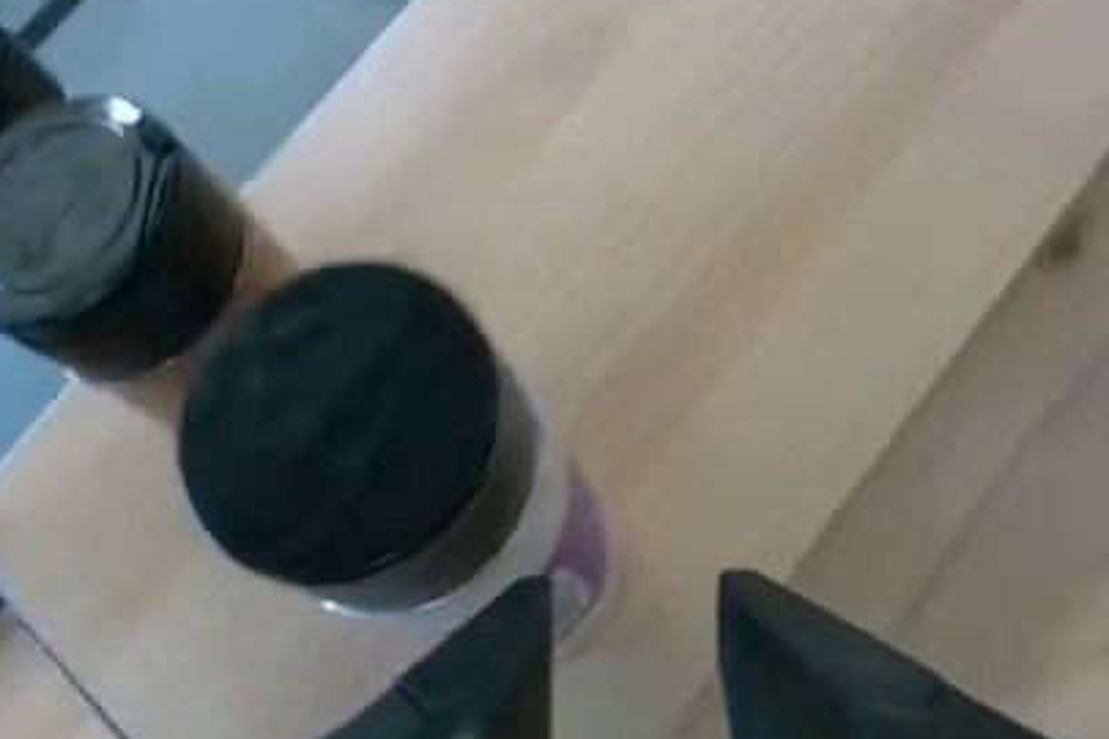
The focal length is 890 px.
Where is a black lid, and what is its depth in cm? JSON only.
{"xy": [340, 403], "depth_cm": 11.1}
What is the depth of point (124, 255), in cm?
13.5
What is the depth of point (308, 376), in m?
0.11
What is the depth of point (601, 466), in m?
0.22
